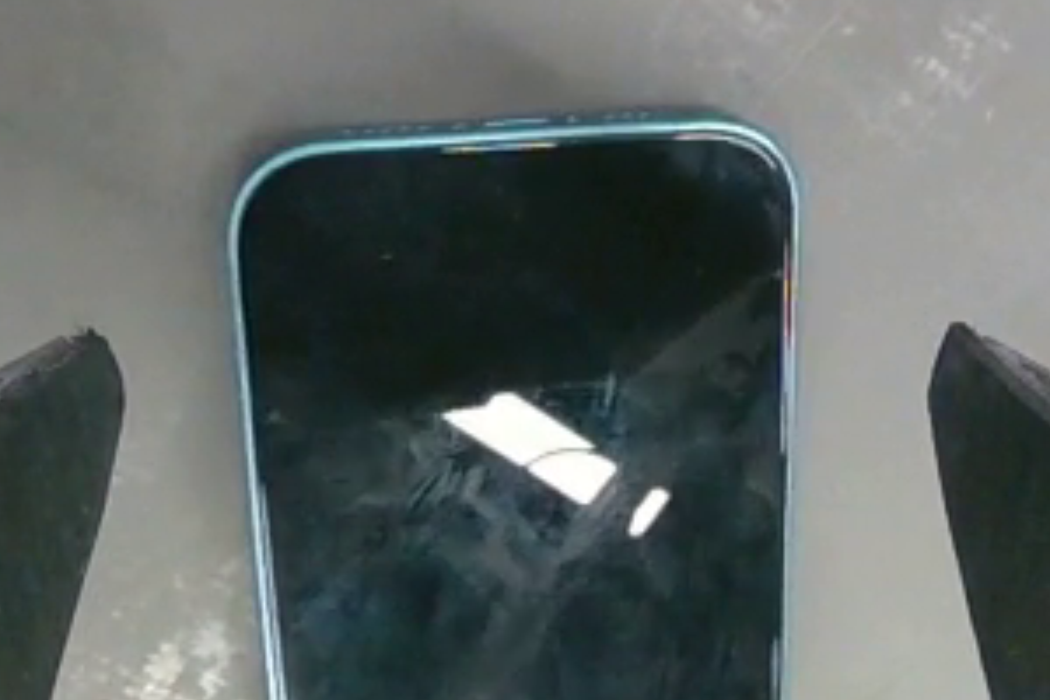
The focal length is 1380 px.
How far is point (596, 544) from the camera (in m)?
0.185
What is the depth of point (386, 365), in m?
0.174
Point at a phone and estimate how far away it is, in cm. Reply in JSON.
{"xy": [516, 327], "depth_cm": 17.5}
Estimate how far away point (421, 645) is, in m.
0.184
